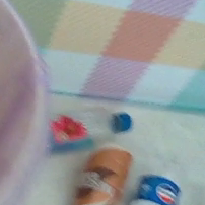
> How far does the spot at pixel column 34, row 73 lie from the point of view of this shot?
The depth is 9.8 inches.
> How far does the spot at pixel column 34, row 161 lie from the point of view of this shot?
The depth is 8.3 inches.
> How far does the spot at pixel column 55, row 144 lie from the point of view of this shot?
The depth is 21.6 inches.
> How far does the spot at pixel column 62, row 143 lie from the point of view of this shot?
The depth is 21.7 inches.
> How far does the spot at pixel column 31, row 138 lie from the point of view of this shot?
The depth is 8.5 inches.
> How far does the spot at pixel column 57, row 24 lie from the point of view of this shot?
The depth is 22.4 inches.
